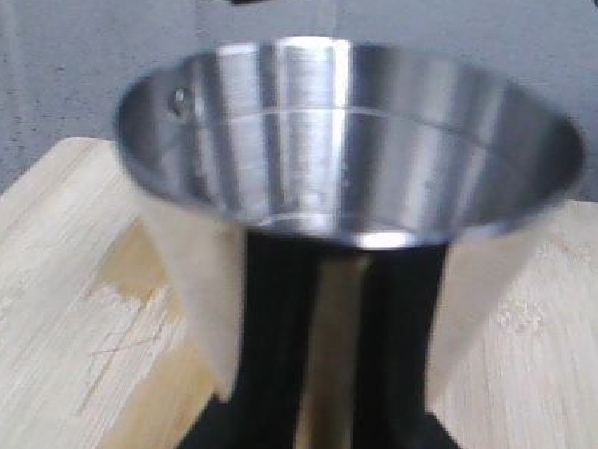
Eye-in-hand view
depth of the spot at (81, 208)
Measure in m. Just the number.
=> 0.267
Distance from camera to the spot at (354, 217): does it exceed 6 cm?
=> yes
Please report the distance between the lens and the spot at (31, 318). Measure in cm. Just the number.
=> 21.5
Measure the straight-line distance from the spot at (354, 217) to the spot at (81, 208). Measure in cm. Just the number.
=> 18.3
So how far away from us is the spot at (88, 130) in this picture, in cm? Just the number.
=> 36.2
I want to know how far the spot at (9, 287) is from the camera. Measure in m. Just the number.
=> 0.226
